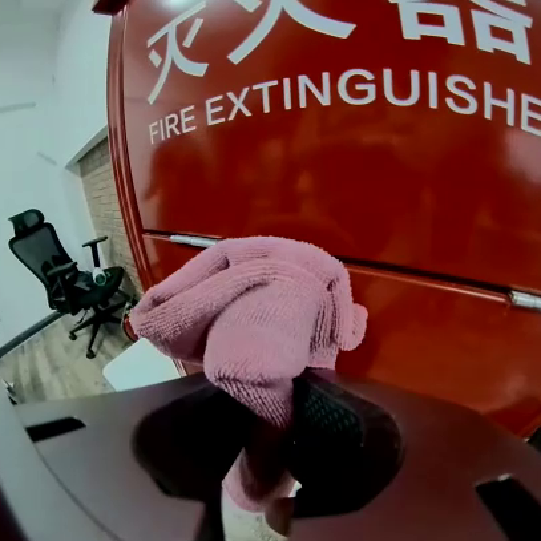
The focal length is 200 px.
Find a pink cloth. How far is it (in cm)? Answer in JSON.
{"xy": [258, 309], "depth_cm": 6.2}
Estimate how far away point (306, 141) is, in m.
0.061
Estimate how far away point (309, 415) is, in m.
0.061
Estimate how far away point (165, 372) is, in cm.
36.2
